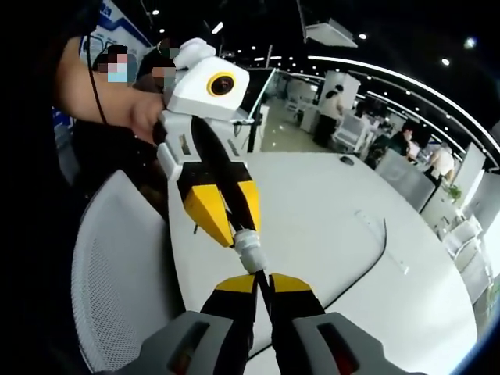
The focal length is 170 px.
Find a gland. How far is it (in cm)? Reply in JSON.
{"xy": [248, 245], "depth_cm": 11.5}
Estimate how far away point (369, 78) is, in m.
3.44
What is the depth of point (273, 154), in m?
0.76
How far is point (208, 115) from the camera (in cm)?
15.4
